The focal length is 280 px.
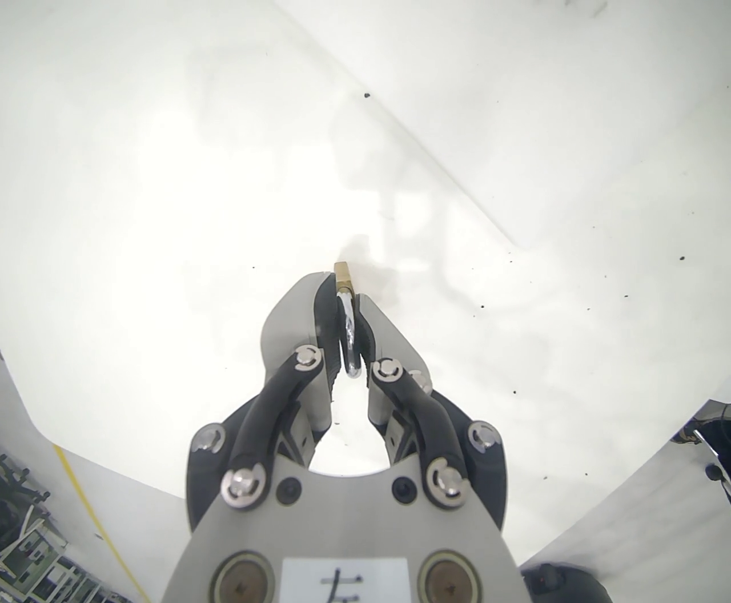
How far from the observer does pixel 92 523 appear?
250.2 centimetres

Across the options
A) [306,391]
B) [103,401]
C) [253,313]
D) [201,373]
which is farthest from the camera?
[103,401]

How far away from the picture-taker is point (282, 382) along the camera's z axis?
0.239ft

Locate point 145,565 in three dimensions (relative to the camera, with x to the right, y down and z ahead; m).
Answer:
(-2.483, 3.108, 2.890)

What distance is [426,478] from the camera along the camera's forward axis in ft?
0.215

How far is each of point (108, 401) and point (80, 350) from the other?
0.058m

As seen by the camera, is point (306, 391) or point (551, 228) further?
point (551, 228)

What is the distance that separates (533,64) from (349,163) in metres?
0.085

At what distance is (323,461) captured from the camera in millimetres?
239

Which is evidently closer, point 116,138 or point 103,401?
point 116,138

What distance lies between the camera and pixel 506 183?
0.410 feet

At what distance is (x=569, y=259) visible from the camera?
13.8 cm

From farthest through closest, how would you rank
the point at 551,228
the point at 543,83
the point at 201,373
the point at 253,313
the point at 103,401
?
1. the point at 103,401
2. the point at 201,373
3. the point at 253,313
4. the point at 551,228
5. the point at 543,83

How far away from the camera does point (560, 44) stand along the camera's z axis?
9.8cm

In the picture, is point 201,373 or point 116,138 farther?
point 201,373

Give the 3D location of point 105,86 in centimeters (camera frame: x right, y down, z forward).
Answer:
(-12.7, -11.0, 12.5)

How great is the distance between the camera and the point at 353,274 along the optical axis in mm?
155

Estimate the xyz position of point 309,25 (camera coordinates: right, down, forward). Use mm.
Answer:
(-19, -115, 107)

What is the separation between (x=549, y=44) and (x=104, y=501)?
11.735 ft

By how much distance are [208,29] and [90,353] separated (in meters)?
0.248

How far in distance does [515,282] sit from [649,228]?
0.069m

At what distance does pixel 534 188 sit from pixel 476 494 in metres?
0.129

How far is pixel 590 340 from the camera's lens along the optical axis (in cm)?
15.7
